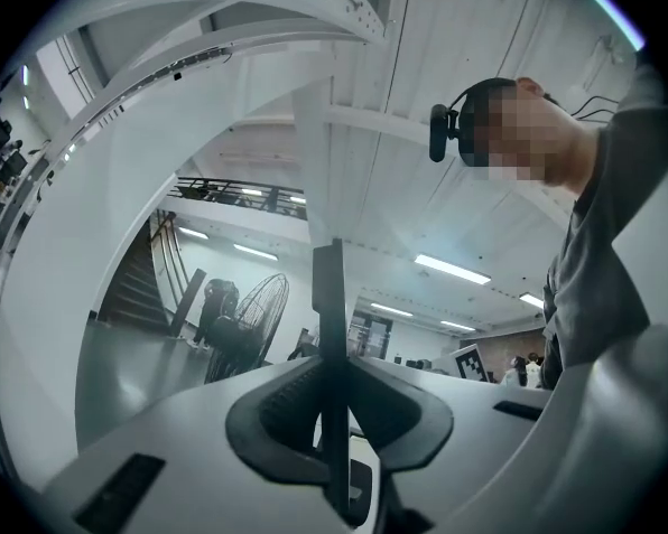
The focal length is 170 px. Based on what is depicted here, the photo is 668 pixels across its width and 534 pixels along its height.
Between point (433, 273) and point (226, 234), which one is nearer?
point (433, 273)

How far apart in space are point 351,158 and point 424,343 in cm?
616.1

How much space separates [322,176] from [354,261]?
2.022m

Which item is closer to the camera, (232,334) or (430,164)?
(232,334)

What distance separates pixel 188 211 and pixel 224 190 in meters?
1.054

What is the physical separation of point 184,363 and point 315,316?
2649mm

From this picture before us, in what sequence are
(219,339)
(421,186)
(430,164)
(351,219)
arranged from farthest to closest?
1. (351,219)
2. (421,186)
3. (430,164)
4. (219,339)

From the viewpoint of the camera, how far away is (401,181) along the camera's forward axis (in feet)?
5.462

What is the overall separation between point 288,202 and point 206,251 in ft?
8.935

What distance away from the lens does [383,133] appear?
1.275 meters

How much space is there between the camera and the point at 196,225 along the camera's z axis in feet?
12.926

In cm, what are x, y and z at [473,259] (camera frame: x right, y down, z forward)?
(222.0, -13.5, 226.1)

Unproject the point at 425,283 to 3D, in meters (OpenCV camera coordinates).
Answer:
(1.979, 0.358, 3.406)

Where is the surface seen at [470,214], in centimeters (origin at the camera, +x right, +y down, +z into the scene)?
(161.0, -63.1, 165.4)

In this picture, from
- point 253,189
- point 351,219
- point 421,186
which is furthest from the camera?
point 253,189

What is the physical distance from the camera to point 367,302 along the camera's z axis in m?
4.761

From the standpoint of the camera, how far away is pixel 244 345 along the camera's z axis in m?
0.696

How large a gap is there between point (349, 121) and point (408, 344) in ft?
20.392

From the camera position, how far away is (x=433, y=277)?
3.079m

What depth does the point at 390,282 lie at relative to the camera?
386.6 centimetres

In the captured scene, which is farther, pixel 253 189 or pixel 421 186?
pixel 253 189

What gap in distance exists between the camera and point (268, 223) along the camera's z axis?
10.029ft

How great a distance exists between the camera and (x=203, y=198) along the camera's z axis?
373.9cm
